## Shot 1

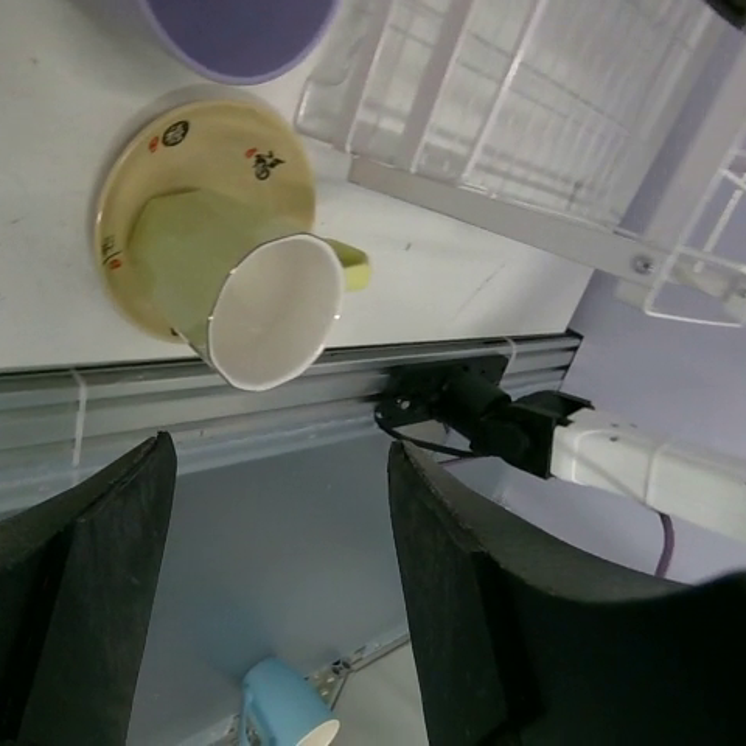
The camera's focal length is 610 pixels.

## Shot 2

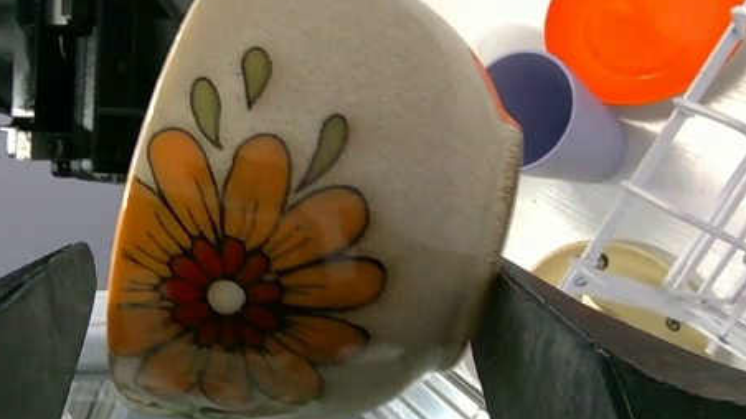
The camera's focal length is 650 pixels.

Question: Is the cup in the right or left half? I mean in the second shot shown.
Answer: Right.

